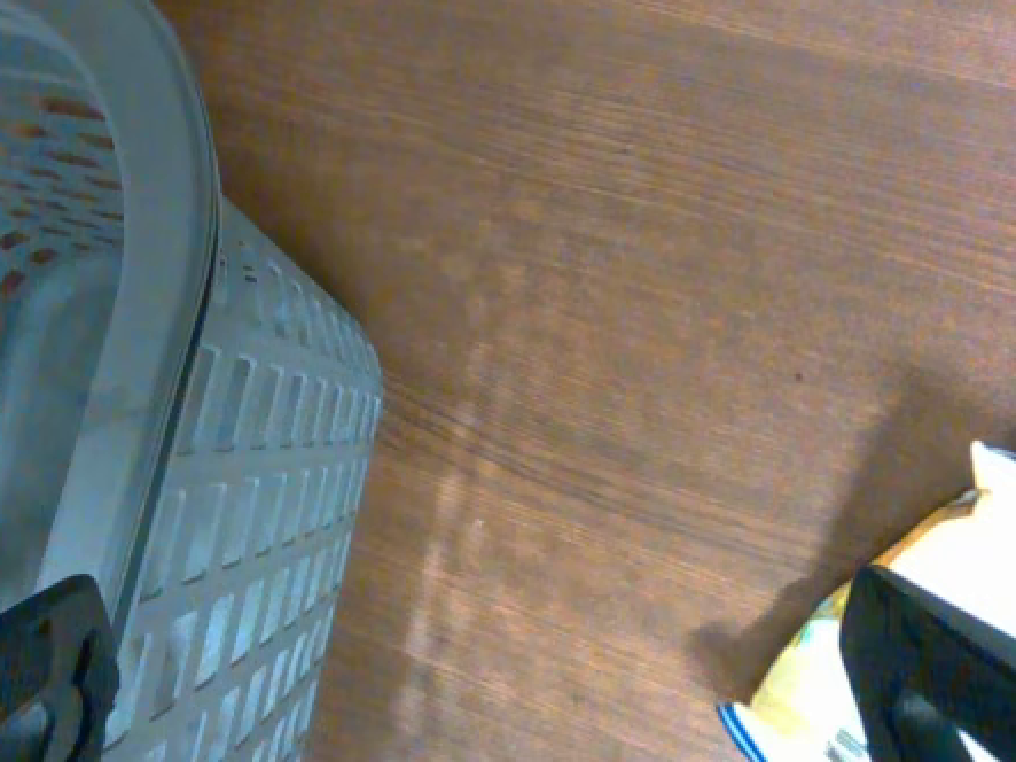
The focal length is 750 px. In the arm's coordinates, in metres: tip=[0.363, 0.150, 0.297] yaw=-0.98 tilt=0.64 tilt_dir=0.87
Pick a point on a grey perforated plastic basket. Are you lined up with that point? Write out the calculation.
Grey perforated plastic basket: at (17, 288)
Going straight down, the gripper lands at: (597, 505)
Offset right in the picture ~ -0.333 m
Offset up in the picture ~ 0.120 m
Picture right, in the arm's axes = (cos(yaw), sin(yaw)) = (cos(-0.98), sin(-0.98)) = (0.557, -0.830)
Picture up, in the arm's axes = (-sin(yaw), cos(yaw)) = (0.830, 0.557)
Move = offset right * picture right + offset up * picture up = -0.333 * (0.557, -0.830) + 0.120 * (0.830, 0.557) = (-0.086, 0.343) m
Goal = tip + move = (0.363, 0.150) + (-0.086, 0.343) = (0.277, 0.493) m
Length of the move = sqrt((-0.086)**2 + 0.343**2) = 0.354 m
Lined up (within 0.02 m)? 0.354 >= 0.02, so no
